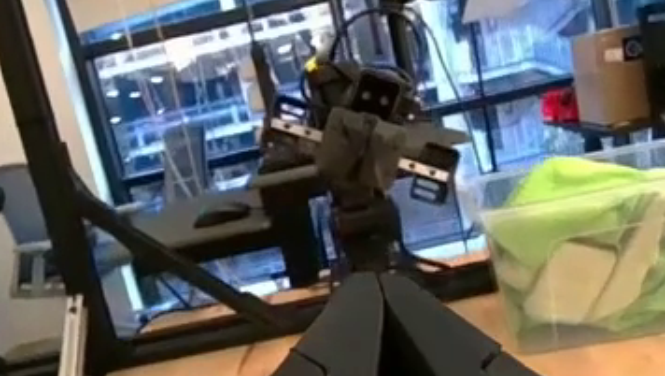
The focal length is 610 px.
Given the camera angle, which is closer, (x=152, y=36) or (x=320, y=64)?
(x=320, y=64)

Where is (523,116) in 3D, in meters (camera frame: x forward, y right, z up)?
(3.788, 1.194, 0.442)

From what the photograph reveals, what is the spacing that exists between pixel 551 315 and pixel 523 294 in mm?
33

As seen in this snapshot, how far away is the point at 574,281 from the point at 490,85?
11.141 feet

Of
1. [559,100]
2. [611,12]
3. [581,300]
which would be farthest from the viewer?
[611,12]

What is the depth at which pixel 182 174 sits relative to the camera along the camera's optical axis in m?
3.639

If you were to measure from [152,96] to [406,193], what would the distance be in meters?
3.393

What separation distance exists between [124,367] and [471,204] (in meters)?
0.495

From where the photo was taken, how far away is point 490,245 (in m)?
0.570

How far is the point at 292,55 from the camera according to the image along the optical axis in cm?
374.6

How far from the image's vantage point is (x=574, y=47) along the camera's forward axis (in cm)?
257.6

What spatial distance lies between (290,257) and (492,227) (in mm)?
714

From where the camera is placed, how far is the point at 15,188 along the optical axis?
3337mm

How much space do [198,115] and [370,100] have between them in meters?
3.348

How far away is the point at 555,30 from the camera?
3727mm

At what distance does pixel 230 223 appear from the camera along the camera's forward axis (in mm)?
1264

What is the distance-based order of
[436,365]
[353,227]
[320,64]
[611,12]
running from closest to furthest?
[436,365] < [320,64] < [353,227] < [611,12]

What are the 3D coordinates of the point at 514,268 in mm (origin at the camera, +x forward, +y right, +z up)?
(567, 170, -75)

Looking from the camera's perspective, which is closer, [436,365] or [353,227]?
[436,365]

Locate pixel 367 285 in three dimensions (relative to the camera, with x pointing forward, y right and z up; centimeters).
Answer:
(10.0, 0.6, -1.6)

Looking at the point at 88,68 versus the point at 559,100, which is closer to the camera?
the point at 559,100

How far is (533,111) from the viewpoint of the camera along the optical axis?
12.400ft

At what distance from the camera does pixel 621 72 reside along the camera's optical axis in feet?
7.679
